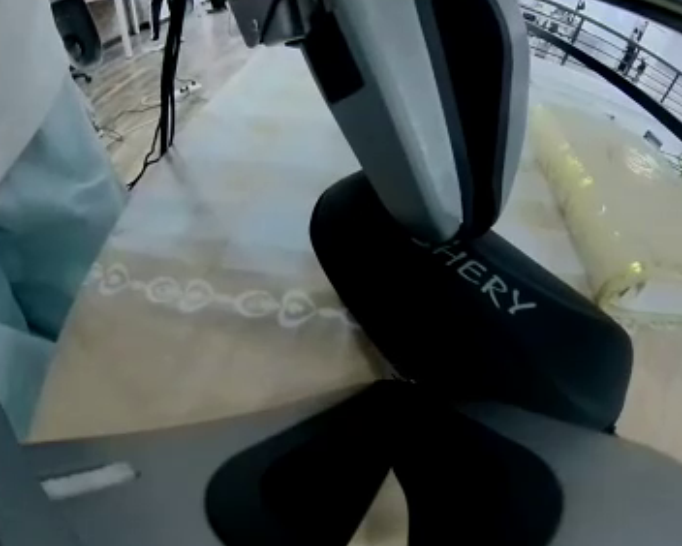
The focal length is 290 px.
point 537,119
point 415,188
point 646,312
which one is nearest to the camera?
point 415,188

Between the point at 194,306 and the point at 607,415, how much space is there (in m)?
0.18

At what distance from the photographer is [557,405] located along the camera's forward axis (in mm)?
81

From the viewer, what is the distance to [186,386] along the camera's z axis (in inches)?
4.62

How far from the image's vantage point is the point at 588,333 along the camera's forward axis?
0.249ft

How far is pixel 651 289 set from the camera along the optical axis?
10.7 centimetres

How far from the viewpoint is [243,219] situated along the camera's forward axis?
0.553 ft

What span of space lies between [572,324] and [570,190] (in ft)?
0.47

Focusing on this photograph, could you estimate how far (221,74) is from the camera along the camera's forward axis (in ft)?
6.16

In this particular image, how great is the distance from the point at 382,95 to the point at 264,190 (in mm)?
135

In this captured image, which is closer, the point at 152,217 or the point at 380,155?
the point at 380,155

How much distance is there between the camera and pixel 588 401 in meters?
0.07

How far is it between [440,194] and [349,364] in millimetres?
82

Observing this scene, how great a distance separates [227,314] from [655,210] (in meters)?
0.27

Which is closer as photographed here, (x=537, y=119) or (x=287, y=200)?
(x=287, y=200)

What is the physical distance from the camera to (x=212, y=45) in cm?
229.4

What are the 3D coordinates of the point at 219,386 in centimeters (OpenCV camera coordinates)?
(-5.1, 4.7, 11.8)

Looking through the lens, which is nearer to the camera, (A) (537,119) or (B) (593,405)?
(B) (593,405)

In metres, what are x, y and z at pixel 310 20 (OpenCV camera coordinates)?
(-0.012, -0.071, 0.067)

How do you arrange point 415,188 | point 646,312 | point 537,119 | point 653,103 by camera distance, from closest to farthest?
1. point 415,188
2. point 646,312
3. point 537,119
4. point 653,103

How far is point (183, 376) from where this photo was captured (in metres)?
0.12

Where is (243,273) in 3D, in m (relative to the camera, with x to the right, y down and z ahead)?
(-0.049, 0.001, 0.148)
